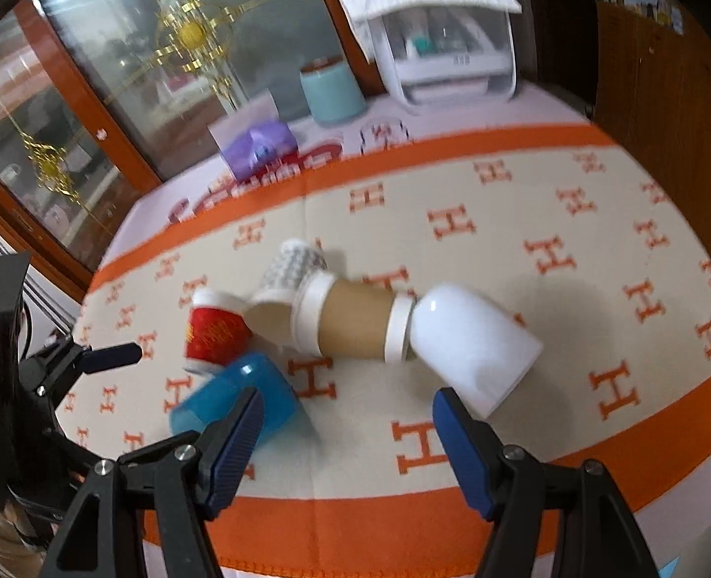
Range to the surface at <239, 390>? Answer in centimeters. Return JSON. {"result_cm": 20.5}
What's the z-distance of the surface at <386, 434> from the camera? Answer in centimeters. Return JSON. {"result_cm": 21.0}
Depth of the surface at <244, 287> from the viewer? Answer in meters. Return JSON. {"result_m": 0.342}
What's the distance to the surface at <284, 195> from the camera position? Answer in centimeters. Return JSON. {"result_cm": 42.9}
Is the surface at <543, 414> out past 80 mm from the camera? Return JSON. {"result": true}
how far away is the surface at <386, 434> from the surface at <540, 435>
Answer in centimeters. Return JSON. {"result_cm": 12.0}
